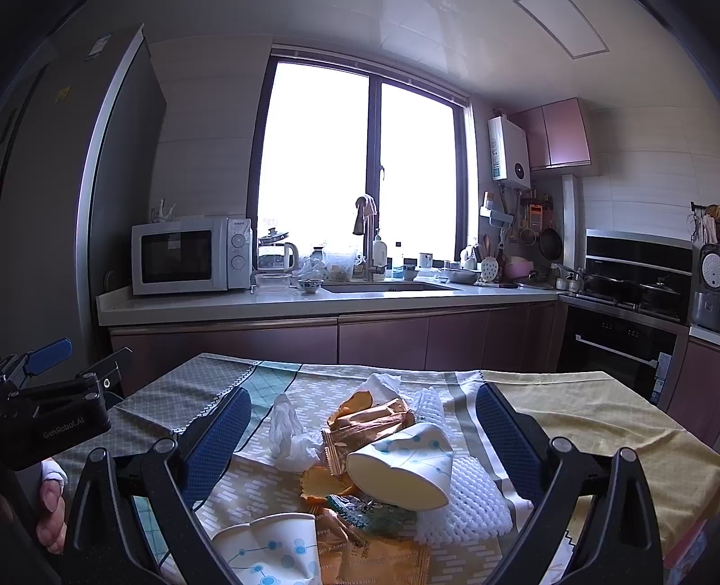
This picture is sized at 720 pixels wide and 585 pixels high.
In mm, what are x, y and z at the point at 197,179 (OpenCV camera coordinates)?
(-769, -619, 1023)

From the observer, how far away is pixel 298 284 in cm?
104.6

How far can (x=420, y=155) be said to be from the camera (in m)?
1.626

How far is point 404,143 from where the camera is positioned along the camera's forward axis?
61.55 inches

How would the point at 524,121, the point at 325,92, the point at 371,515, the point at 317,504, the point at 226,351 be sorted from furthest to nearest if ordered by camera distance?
the point at 524,121
the point at 325,92
the point at 226,351
the point at 317,504
the point at 371,515

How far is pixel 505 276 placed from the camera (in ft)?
5.793

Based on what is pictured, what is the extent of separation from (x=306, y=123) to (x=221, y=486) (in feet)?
5.439

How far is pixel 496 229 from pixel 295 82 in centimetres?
165.8

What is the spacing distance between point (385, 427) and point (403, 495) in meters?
0.099

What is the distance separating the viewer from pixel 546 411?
0.353 meters

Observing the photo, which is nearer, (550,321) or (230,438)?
(230,438)

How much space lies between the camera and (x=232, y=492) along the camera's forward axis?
8.28 inches

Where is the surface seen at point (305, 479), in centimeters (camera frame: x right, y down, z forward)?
(-5.5, 16.3, 23.0)

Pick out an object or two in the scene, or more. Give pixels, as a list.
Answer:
- table (607, 413)

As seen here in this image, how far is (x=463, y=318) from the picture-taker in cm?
105.2

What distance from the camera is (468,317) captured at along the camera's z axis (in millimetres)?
1065

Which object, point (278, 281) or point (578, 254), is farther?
point (578, 254)

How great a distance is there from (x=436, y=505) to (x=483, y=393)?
0.132 meters
